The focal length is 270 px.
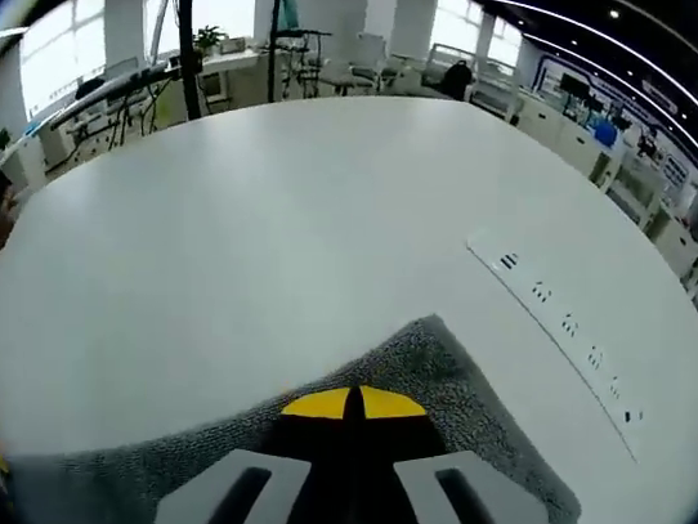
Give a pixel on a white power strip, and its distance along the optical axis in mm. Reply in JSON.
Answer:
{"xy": [565, 340], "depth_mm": 164}

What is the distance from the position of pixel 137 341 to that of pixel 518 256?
0.317 metres

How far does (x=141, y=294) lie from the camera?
15.3cm

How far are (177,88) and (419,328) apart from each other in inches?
84.34

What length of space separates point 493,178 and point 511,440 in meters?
0.330

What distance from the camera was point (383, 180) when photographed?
10.92 inches

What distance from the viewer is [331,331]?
157mm

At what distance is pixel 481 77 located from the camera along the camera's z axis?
1885 millimetres

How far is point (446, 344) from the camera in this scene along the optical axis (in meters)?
0.155

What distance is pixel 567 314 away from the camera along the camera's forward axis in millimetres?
182

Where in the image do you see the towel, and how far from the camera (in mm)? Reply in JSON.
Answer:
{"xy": [461, 404], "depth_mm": 123}

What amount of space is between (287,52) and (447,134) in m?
1.884

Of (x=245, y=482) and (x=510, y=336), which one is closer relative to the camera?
(x=245, y=482)

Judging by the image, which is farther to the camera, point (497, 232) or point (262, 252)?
point (497, 232)

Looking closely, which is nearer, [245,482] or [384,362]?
[245,482]

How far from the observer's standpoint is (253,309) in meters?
0.160

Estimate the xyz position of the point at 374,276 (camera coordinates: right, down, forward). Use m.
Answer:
(0.018, 0.010, 0.189)

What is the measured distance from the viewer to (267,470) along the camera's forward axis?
5.1 centimetres

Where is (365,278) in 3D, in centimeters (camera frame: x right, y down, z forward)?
(1.1, 1.1, 18.7)
